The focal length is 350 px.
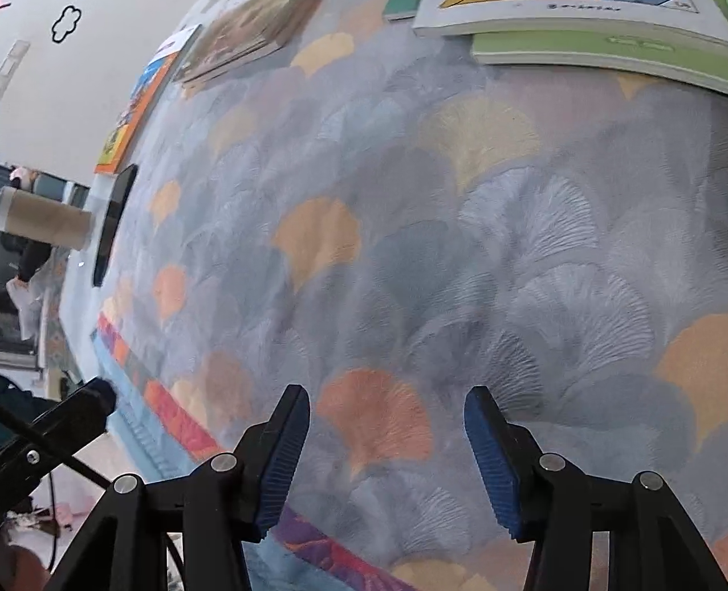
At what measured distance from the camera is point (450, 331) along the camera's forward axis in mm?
127

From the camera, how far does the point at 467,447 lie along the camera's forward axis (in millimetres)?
116

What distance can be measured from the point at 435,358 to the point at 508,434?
4.8 centimetres

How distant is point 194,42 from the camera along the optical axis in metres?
0.395

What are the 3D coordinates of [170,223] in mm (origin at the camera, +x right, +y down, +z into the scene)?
(-158, -59, 252)

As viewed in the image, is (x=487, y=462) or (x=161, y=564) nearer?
(x=161, y=564)

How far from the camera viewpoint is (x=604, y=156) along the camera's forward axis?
4.14 inches

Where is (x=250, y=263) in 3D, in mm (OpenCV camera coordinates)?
(-63, -18, 189)

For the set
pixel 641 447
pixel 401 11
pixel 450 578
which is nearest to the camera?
pixel 641 447

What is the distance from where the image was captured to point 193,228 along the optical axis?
0.752 ft

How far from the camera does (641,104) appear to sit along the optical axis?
9.7cm

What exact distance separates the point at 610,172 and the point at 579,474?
10.7cm

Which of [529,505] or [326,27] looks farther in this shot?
[326,27]

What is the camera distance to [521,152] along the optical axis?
123mm

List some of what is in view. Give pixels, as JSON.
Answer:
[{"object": "beige tumbler", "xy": [44, 220]}]

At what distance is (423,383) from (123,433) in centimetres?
30.3

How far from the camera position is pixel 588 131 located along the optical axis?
10.9cm

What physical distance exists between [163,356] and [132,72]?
4.859 feet
